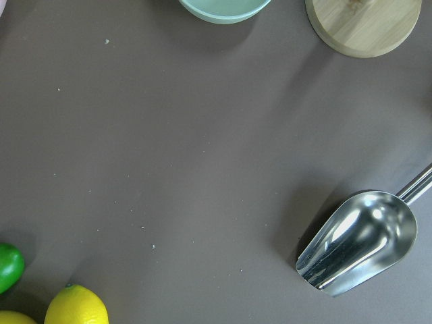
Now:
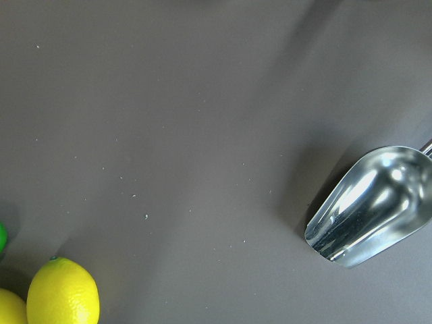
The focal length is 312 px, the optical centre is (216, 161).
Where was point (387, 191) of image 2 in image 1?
[369, 228]
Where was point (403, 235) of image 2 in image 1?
[383, 268]
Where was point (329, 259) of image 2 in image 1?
[318, 287]
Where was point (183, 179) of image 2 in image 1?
[188, 213]
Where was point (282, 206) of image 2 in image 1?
[276, 238]
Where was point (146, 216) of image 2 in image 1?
[153, 246]
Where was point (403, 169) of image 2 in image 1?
[382, 209]
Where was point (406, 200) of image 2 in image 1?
[385, 237]
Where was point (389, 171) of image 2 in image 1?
[371, 210]
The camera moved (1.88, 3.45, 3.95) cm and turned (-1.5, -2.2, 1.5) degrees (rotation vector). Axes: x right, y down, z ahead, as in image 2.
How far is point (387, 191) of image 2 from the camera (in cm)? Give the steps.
Same point in image 1: (369, 228)
Lens distortion: small
Corrected for the turn = (369, 228) rotated by (1.5, 2.2, -1.5) degrees = (385, 217)
Parallax in y = 217 - 191 = 26 px
Pixels from centre = 217 - 161 = 56 px
Depth = (focal length * move down - pixels from centre * move ahead) / parallax = (312 * 3.45 - 56 * 3.95) / 26 = (1076.4 - 221.2) / 26 = 855.2 / 26 = 32.9 cm
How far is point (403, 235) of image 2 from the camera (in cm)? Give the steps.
Same point in image 1: (383, 268)
Lens distortion: small
Corrected for the turn = (383, 268) rotated by (1.5, 2.2, -1.5) degrees = (400, 257)
Parallax in y = 257 - 235 = 22 px
Pixels from centre = 257 - 161 = 96 px
Depth = (focal length * move down - pixels from centre * move ahead) / parallax = (312 * 3.45 - 96 * 3.95) / 22 = (1076.4 - 379.2) / 22 = 697.2 / 22 = 31.7 cm
